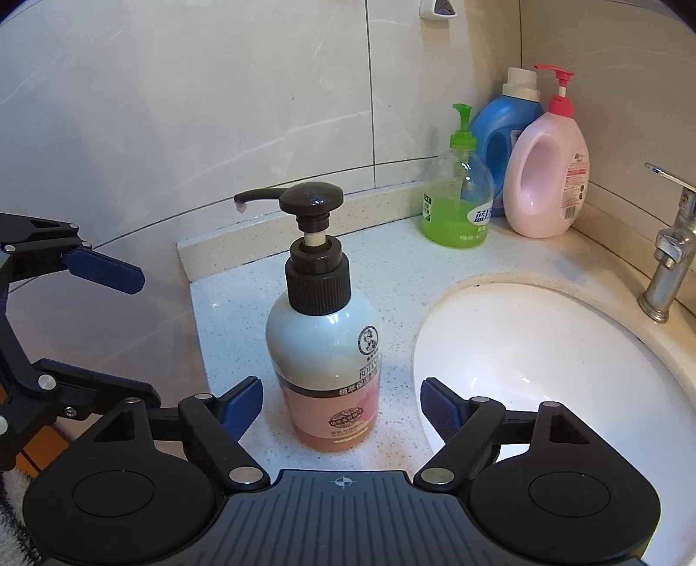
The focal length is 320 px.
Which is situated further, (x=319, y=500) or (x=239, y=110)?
(x=239, y=110)

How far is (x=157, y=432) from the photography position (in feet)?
0.267

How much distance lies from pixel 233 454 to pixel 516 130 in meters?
0.464

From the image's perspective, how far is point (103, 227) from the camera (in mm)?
268

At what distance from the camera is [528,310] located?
340 mm

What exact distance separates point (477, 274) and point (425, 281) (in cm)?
6.1

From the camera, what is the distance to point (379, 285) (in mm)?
320

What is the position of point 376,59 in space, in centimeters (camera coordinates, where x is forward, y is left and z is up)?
(29.7, -3.7, 28.0)

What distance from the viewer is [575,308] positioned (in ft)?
1.020

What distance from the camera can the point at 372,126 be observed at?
1.140 feet

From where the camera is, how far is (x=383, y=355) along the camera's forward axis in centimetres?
25.2

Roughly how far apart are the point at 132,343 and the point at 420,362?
346 millimetres

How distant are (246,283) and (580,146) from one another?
0.440 m

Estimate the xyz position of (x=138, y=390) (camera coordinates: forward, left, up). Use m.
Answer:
(0.104, 0.079, -0.033)

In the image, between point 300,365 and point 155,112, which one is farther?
point 155,112

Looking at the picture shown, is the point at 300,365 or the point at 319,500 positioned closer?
the point at 319,500

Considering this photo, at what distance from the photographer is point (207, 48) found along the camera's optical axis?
22.1 centimetres
